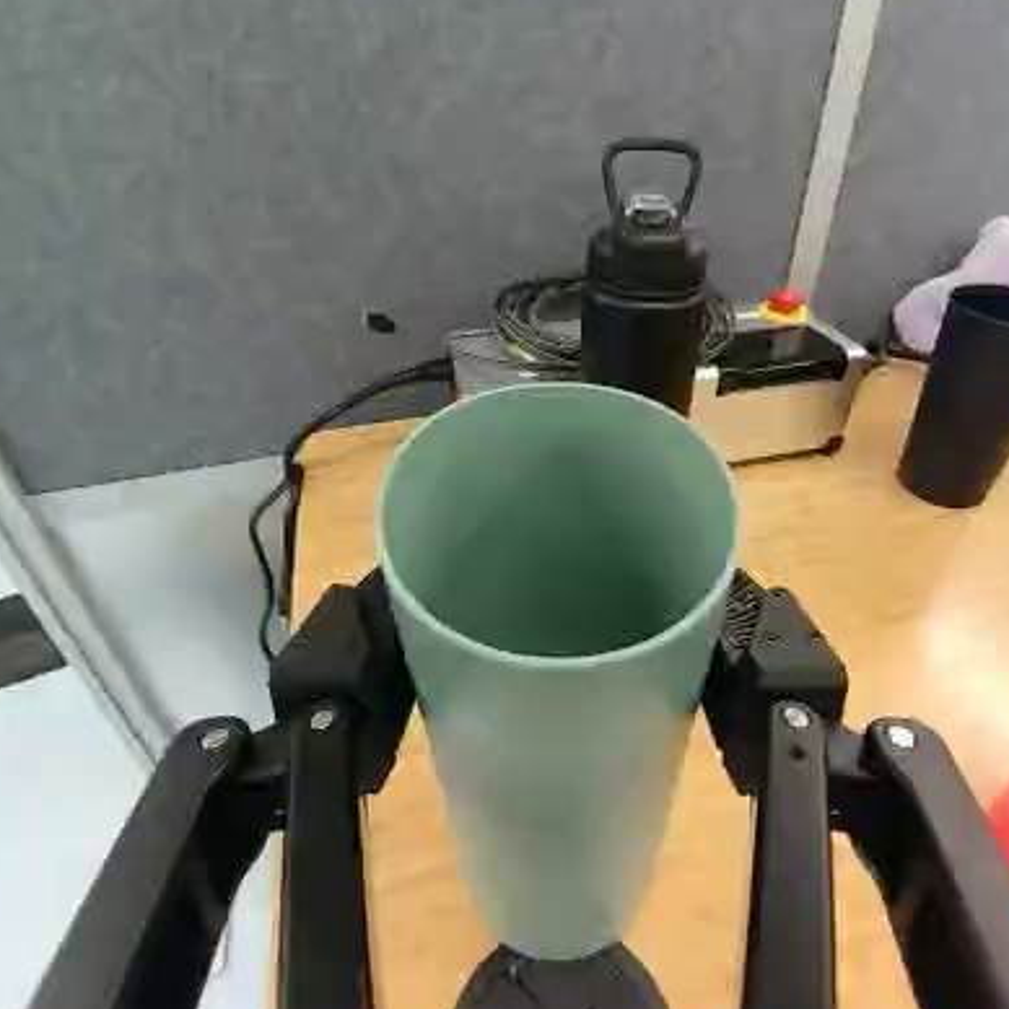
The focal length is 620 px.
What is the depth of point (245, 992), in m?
0.744
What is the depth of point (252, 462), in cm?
65.0
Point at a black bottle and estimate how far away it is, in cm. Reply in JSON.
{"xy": [644, 307], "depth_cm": 34.3}
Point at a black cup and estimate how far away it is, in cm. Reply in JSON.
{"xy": [986, 390], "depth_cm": 45.6}
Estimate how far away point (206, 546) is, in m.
0.683
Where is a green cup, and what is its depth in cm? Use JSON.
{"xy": [564, 800], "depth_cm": 12.6}
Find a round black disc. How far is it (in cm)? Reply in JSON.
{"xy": [564, 1007], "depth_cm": 25.0}
